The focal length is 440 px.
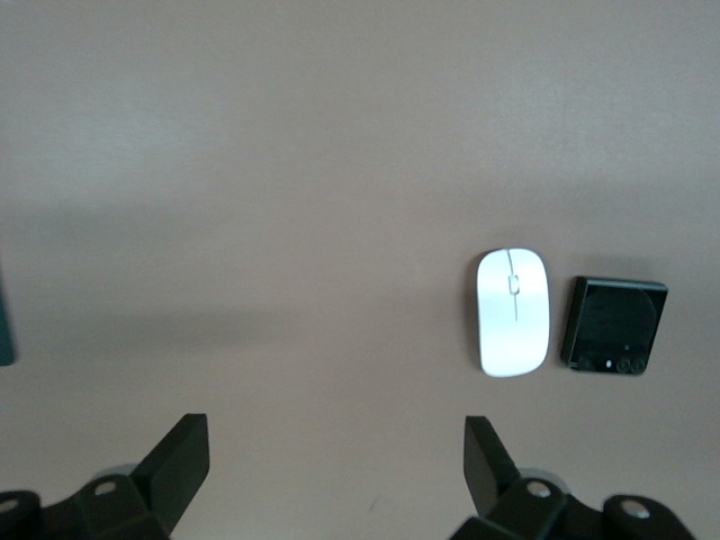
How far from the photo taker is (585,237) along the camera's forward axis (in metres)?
0.37

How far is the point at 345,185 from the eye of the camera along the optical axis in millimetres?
348

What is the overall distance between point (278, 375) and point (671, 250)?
1.169 ft

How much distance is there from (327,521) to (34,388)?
0.29 meters

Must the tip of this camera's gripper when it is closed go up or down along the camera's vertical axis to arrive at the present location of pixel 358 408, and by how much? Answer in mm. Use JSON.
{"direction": "down", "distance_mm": 60}

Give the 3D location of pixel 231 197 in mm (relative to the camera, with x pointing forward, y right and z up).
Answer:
(347, -106, 62)

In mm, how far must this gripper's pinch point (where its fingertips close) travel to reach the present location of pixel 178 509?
58

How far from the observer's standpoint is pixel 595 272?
374 mm

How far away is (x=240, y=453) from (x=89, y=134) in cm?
30.0

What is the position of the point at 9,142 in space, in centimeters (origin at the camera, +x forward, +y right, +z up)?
(33.2, -27.2, 10.2)

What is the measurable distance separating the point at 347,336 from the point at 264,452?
13.8 centimetres

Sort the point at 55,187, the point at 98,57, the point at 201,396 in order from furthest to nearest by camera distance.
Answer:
the point at 201,396
the point at 55,187
the point at 98,57

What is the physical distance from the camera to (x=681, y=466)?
42.1 centimetres

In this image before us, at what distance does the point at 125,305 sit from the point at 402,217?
244 mm

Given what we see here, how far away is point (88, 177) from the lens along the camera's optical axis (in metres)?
0.34

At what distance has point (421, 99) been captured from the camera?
334mm

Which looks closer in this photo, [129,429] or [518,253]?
[518,253]

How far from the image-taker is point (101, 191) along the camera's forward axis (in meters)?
0.34

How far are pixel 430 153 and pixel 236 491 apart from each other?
35.5cm

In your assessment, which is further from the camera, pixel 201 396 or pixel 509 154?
pixel 201 396

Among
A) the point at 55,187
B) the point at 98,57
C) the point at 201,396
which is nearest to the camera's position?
the point at 98,57

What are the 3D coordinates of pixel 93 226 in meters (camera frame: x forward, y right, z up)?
(0.349, -0.218, 0.039)

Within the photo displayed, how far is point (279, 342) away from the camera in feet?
1.24

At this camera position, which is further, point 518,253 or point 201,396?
point 201,396

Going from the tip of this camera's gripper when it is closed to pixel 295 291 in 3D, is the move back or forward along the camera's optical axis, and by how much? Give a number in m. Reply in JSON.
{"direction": "forward", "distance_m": 0.204}

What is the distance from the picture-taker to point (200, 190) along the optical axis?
0.34 meters

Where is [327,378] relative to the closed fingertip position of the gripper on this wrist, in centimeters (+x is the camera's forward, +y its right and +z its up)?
(22.4, -2.1, -3.0)
